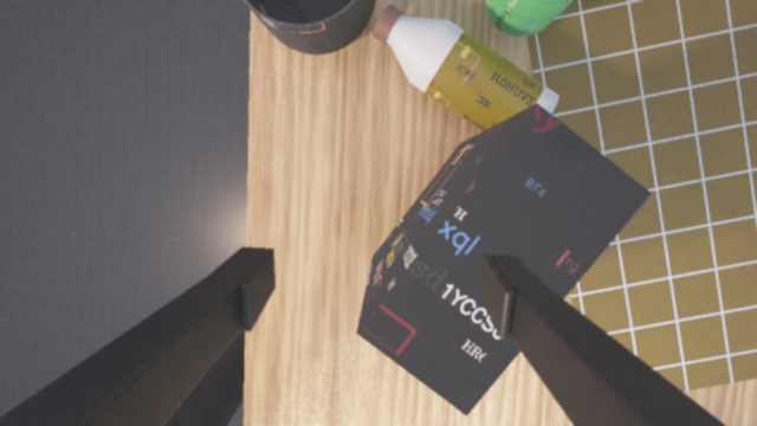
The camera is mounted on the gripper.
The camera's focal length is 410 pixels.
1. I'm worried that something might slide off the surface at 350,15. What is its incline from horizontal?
around 90 degrees
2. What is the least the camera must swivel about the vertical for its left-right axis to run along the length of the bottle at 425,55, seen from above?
around 34 degrees
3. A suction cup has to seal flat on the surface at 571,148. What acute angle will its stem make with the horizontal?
around 90 degrees
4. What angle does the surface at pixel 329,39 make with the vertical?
around 1 degree
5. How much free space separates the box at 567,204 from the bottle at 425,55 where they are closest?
around 1.5 cm
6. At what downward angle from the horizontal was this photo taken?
around 85 degrees
